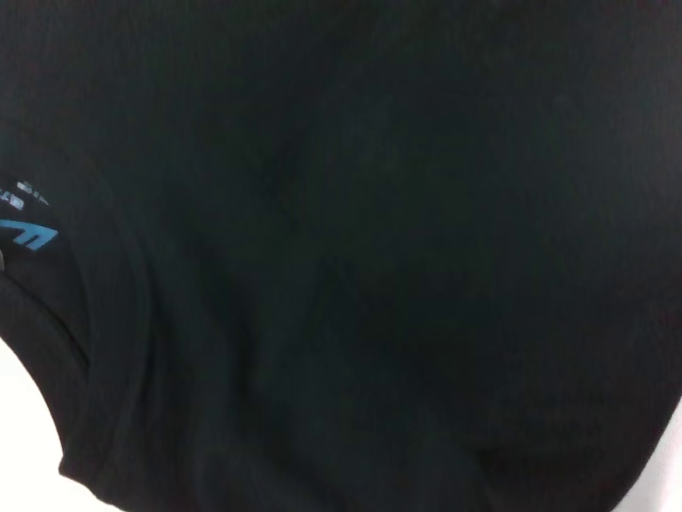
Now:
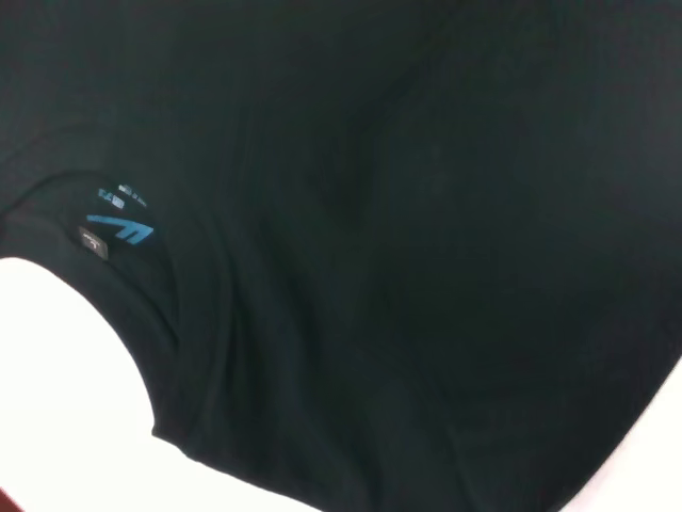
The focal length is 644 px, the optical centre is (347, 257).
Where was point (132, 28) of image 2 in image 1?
out of view
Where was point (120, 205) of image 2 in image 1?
[19, 205]
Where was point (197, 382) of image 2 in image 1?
[109, 410]
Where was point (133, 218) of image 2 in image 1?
[34, 220]
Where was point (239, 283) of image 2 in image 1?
[156, 293]
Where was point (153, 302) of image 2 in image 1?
[58, 317]
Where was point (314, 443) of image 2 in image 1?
[247, 479]
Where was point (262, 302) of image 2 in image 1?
[184, 314]
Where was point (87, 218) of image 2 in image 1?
out of view
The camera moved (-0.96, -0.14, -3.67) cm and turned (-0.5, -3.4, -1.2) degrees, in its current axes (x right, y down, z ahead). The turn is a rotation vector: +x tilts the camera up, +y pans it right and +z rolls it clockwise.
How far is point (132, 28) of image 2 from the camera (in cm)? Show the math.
Same point in image 1: out of view, so can't triangulate
Depth: about 32.6 cm
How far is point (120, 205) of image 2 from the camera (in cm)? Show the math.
Same point in image 1: (19, 205)
Lens distortion: small
Without the rotation = (19, 205) rotated by (0.5, 3.4, 1.2) degrees = (67, 195)
Parallax in x = 67 - 120 = -53 px
Pixels from centre = 67 - 347 = -280 px
Depth = (focal length * move right - pixels from centre * move ahead) / parallax = (644 * (-0.96) - (-280) * (-3.67)) / (-53) = (-618.24 - 1027.6) / (-53) = -1645.84 / (-53) = 31.1 cm
